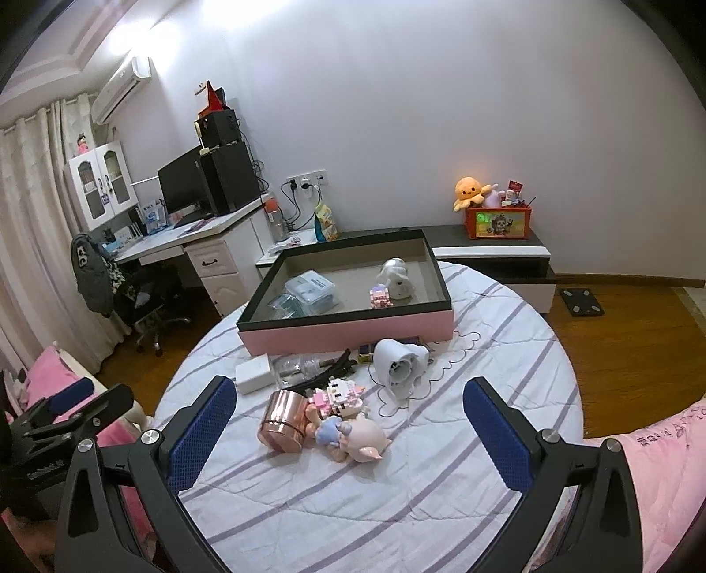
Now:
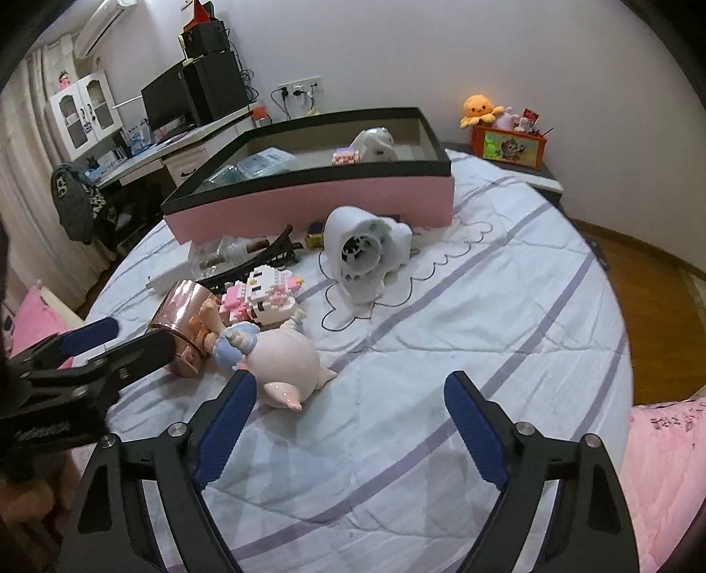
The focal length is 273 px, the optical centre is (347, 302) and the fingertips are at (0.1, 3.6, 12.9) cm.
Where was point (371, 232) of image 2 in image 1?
[405, 358]
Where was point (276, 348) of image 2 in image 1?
[364, 430]
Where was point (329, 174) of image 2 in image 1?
[371, 314]
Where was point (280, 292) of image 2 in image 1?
[353, 396]
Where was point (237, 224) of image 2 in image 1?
[303, 344]
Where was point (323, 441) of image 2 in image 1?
[390, 477]
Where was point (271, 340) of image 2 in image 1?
[360, 426]
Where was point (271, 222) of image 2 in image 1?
[329, 343]
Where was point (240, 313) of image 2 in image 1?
[328, 410]
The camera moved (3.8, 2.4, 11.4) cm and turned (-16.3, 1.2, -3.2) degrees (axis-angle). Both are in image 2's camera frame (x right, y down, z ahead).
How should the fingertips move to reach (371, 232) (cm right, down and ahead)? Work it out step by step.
In image 1: (405, 358)
Lens distortion: too large to triangulate
Depth by eye ≈ 15.1 cm
Right of the camera = (x − centre x) × depth / focal length = (371 − 347) × 15.1 / 273 = 1.3 cm
Down from the camera = (y − centre y) × depth / focal length = (232 − 302) × 15.1 / 273 = -3.9 cm
Offset = (right, down, depth) − fingertips = (1.3, -3.9, 15.1) − (0.1, 3.6, 12.9) = (1.2, -7.5, 2.2) cm
Would the fingertips close on that exact spot? no
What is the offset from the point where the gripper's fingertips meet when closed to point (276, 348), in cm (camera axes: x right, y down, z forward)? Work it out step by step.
In image 1: (364, 430)
Lens distortion: small
Corrected for the turn = (364, 430) rotated by (16.3, -1.2, 3.2) degrees = (353, 345)
Shift in x = 353 − 276 = 77 px
Pixels from centre = 353 − 347 = 6 px
Depth = (focal length × move right − pixels from centre × move ahead) / shift = (273 × 3.8 − 6 × 11.4) / 77 = (1037.4 − 68.4) / 77 = 969 / 77 = 12.6 cm
Right of the camera = (x − centre x) × depth / focal length = (276 − 347) × 12.6 / 273 = -3.3 cm
Down from the camera = (y − centre y) × depth / focal length = (348 − 302) × 12.6 / 273 = 2.1 cm
Offset = (right, down, depth) − fingertips = (-3.3, 2.1, 12.6) − (0.1, 3.6, 12.9) = (-3.4, -1.5, -0.3) cm
Would the fingertips close on that exact spot? maybe
